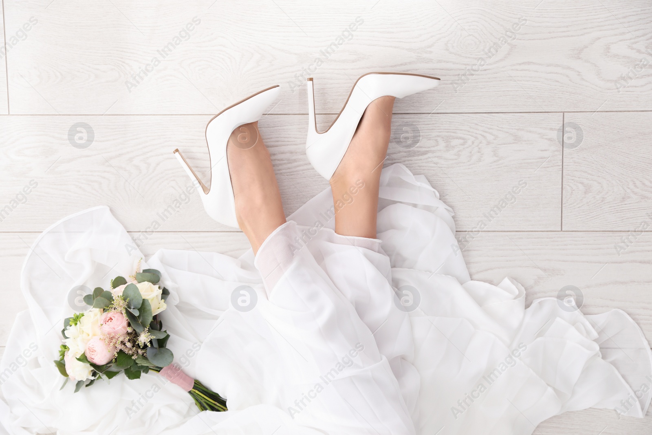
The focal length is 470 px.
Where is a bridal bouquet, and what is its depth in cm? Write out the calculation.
Position in the image: (126, 339)
Opposite edges: (75, 314), (225, 400)
Size in the image = √((225 - 75)² + (400 - 314)²) = 173 px
True size ≈ 29.9 cm
Distance from the camera = focal length × true size / size in the image = 470 × 29.9 / 173 = 81.2 cm
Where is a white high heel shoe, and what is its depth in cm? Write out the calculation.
Position in the image: (217, 153)
Opposite edges: (207, 211), (256, 92)
Size in the image = √((256 - 207)² + (211 - 92)²) = 129 px
True size ≈ 22.8 cm
Distance from the camera = focal length × true size / size in the image = 470 × 22.8 / 129 = 83.1 cm
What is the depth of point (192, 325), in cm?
87.5
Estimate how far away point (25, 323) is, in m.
0.880
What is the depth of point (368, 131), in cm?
83.2
